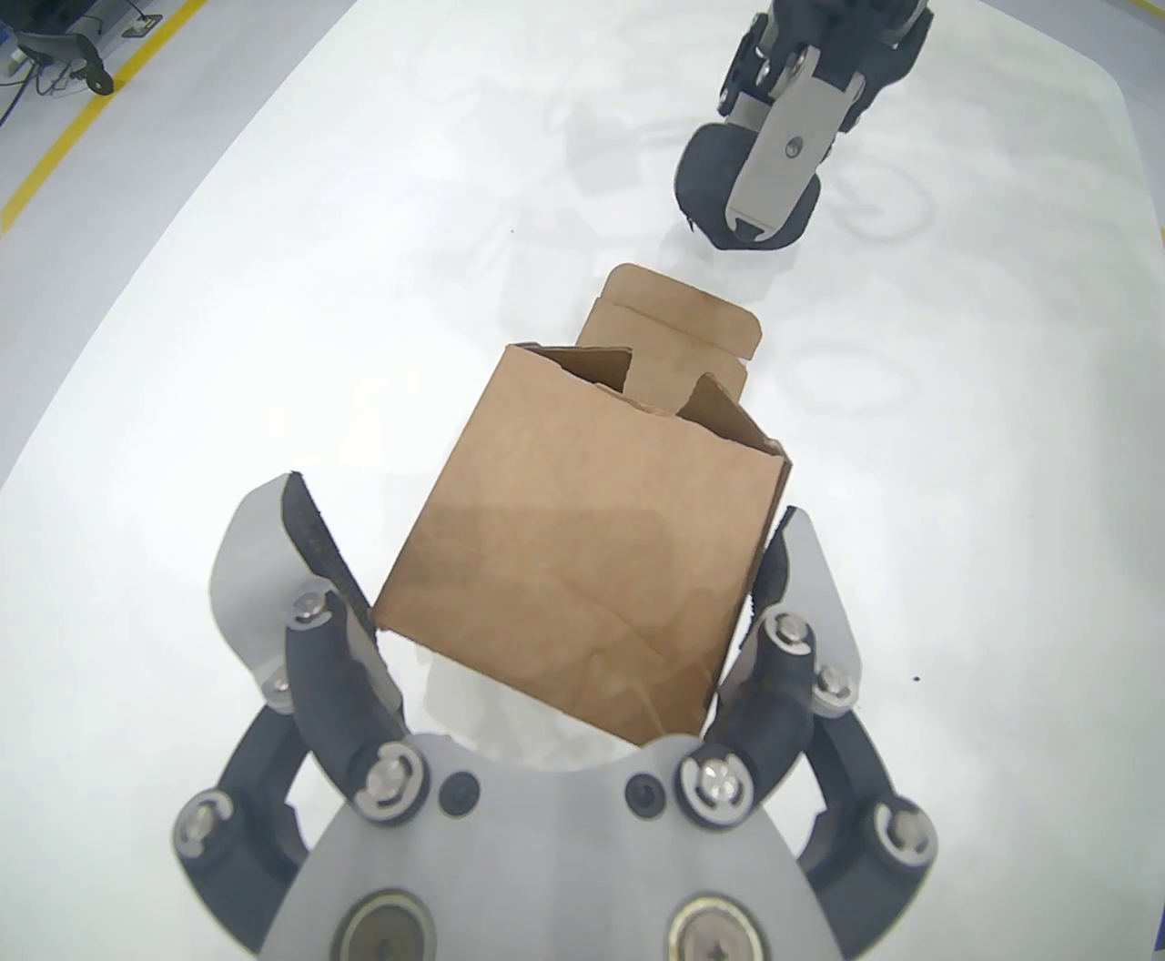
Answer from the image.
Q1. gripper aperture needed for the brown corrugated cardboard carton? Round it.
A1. Just about 0.08 m.

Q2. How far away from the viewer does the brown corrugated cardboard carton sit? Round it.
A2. Roughly 0.10 m from the viewpoint.

